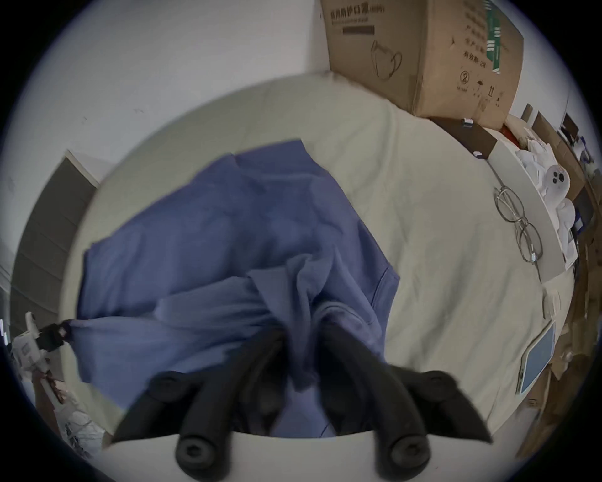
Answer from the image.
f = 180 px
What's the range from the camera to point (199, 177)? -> Roughly 23.6 cm.
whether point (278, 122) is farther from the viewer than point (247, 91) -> No.
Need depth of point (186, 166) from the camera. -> Roughly 29.5 cm.
